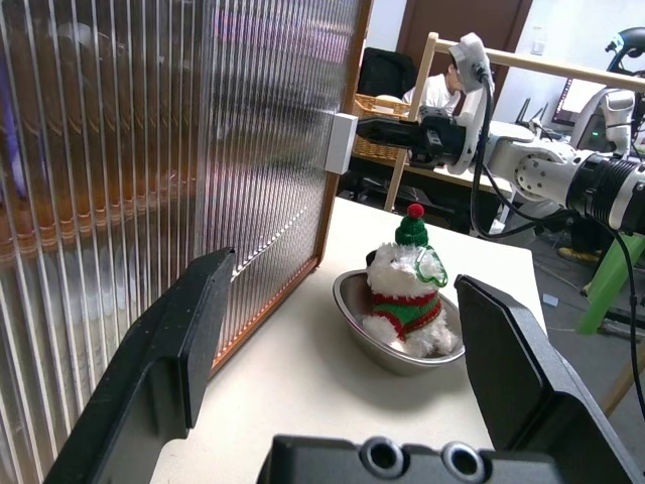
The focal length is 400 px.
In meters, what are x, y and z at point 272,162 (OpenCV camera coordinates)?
(-0.035, -0.056, 0.276)

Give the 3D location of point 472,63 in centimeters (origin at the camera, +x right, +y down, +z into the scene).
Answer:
(13.9, -16.8, 36.6)

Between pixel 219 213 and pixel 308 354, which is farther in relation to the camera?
pixel 308 354

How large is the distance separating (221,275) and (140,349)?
0.028 meters

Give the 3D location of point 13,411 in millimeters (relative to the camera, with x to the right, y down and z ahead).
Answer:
(-111, 60, 140)

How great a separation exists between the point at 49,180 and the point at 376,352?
275mm

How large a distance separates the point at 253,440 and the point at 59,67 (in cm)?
24.2

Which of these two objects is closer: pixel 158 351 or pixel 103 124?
pixel 158 351

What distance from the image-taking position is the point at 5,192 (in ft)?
0.377

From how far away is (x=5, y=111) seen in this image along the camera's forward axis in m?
0.108

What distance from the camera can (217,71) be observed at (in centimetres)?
18.9

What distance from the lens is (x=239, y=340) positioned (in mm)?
327

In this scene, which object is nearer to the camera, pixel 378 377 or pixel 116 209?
pixel 116 209

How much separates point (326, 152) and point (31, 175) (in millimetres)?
283

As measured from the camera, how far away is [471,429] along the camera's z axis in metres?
0.308

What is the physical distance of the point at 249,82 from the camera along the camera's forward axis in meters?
0.217

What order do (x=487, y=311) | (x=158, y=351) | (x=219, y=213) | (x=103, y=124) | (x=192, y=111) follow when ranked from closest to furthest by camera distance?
(x=158, y=351) < (x=487, y=311) < (x=103, y=124) < (x=192, y=111) < (x=219, y=213)

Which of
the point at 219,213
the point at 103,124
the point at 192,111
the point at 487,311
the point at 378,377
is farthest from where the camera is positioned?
the point at 378,377

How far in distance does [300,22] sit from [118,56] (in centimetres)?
14.9

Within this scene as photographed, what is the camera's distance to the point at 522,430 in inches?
2.91

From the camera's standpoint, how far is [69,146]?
0.129 metres

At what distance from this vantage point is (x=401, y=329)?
36.1 cm

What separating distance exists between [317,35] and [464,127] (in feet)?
0.616
